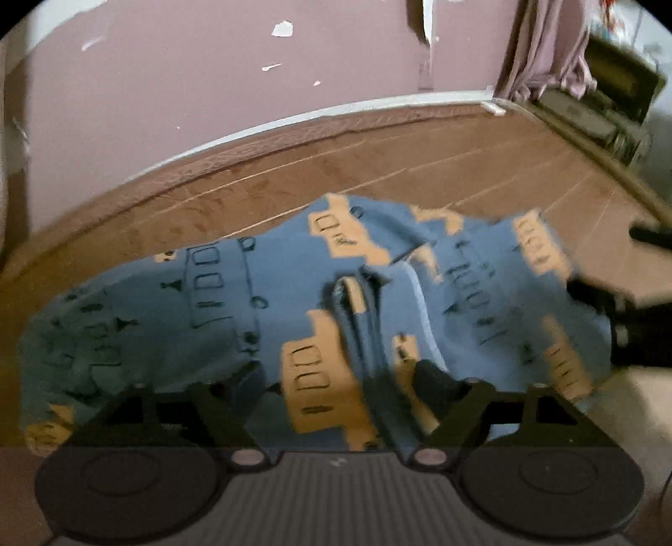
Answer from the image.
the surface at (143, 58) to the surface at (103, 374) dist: 0.278 m
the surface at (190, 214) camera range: 0.224 m
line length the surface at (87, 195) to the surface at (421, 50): 0.520 m
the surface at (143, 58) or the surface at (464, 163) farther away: the surface at (464, 163)
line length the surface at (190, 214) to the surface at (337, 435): 0.199 m
